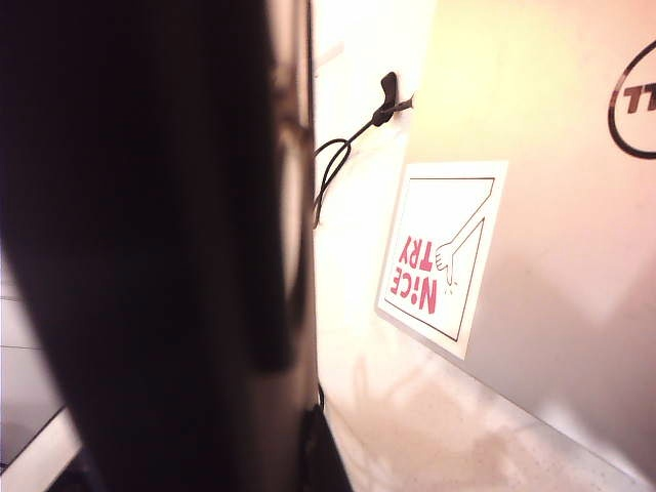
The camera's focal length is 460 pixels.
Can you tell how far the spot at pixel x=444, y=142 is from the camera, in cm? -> Close to 25.3 centimeters.
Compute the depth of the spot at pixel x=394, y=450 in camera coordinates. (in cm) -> Roughly 29.0 centimeters from the viewpoint.
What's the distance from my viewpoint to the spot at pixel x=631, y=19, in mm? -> The spot at pixel x=631, y=19 sits about 157 millimeters away.
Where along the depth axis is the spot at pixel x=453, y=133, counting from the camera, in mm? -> Roughly 246 millimeters from the viewpoint.
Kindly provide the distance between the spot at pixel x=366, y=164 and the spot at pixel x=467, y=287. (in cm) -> Close to 20.6 centimeters.
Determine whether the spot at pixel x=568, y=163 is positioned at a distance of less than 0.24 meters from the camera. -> yes
